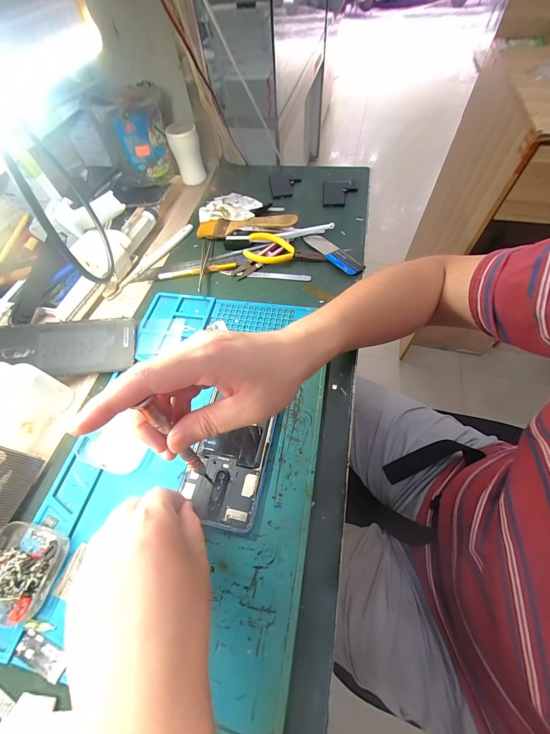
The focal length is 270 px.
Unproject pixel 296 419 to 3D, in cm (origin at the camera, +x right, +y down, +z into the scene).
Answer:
(2.2, 5.5, 28.5)

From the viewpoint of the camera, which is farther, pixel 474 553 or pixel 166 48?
pixel 166 48

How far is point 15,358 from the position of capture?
0.317 meters

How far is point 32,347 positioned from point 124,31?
52.3 cm

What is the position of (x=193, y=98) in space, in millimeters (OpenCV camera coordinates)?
(-142, -470, 478)

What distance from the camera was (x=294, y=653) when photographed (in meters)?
0.199

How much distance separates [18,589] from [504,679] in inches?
16.77

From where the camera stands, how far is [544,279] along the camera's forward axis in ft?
0.756

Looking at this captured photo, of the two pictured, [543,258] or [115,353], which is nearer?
[543,258]

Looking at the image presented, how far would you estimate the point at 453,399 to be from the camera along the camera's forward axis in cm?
112.3

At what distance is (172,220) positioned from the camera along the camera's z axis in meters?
0.492

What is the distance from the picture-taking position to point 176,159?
1.668ft

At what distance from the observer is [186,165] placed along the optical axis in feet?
1.676

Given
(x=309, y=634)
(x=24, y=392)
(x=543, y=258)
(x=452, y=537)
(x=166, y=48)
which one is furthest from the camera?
(x=166, y=48)

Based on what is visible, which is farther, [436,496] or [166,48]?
[166,48]

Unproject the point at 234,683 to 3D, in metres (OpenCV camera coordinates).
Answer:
(-0.028, 0.223, 0.193)

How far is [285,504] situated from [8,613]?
233 millimetres

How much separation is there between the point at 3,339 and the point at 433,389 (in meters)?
1.290

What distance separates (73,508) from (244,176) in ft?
1.949

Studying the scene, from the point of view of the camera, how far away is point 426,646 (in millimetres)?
322

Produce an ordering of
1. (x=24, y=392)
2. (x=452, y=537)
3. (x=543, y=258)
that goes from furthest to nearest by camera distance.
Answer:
1. (x=452, y=537)
2. (x=24, y=392)
3. (x=543, y=258)

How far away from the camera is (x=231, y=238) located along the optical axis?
1.407 ft

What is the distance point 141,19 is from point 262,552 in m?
0.728
